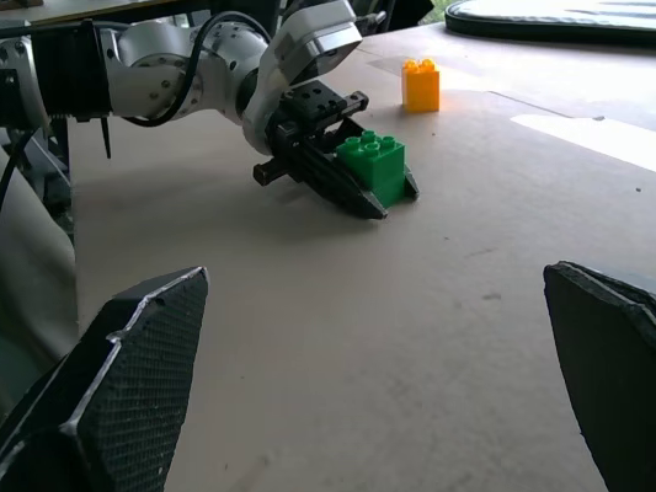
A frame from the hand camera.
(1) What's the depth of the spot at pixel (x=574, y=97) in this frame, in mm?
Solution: 424
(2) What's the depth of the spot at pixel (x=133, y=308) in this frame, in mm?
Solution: 77
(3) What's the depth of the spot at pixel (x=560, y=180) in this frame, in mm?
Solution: 305
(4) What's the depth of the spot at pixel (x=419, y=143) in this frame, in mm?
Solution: 377
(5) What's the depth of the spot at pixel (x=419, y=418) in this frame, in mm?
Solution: 181
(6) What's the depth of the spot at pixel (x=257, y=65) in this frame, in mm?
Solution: 343
